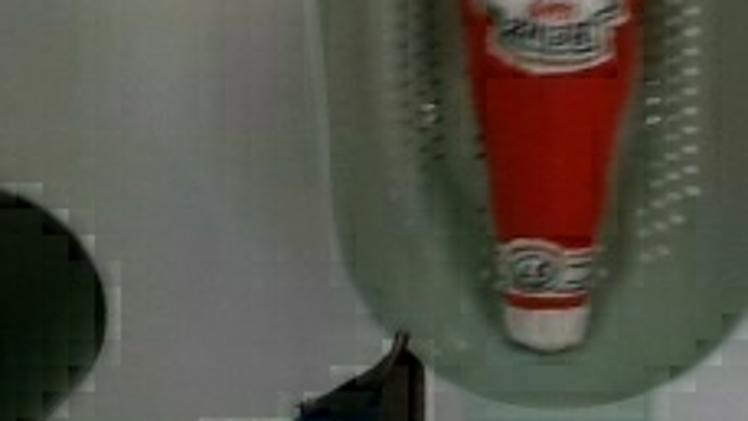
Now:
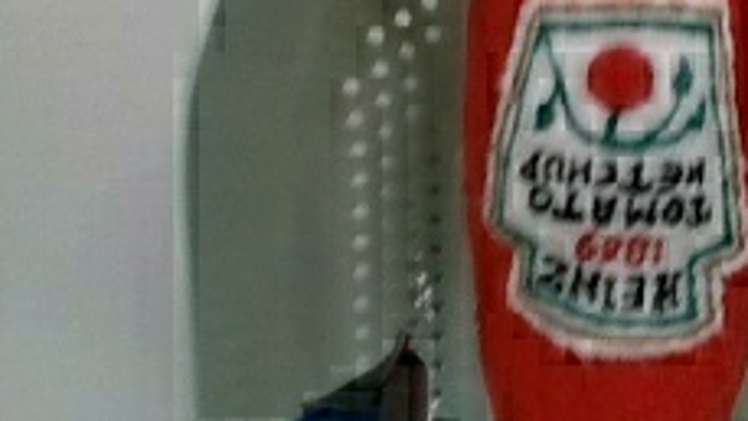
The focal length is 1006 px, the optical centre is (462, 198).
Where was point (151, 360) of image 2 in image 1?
out of view
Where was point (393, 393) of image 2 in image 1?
on the gripper
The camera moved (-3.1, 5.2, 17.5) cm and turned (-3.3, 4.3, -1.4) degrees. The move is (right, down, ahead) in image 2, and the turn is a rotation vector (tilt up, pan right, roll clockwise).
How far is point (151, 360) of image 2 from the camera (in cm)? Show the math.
Match in image 1: out of view, so can't triangulate
Depth by eye ≈ 24.5 cm
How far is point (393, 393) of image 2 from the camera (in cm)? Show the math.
Match in image 1: it moves with the camera, so can't triangulate
Depth by eye ≈ 13.8 cm
